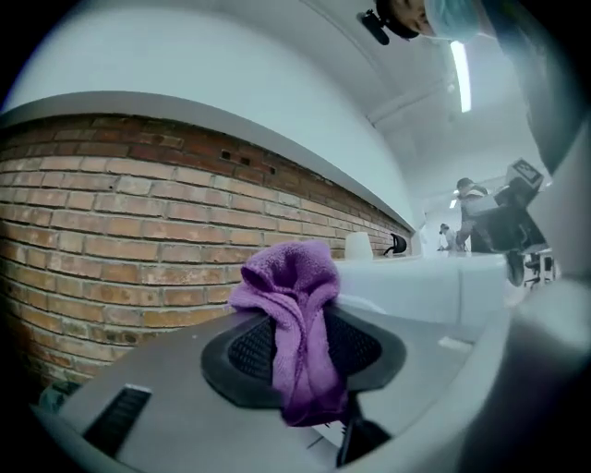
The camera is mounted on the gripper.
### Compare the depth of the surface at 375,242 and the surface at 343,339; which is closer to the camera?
The surface at 343,339, by the look of it.

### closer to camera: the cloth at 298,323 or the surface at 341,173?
The closer one is the cloth at 298,323.

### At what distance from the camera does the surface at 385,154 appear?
Looks like 60.7 in.

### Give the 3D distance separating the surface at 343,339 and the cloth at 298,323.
roughly 1.3 in

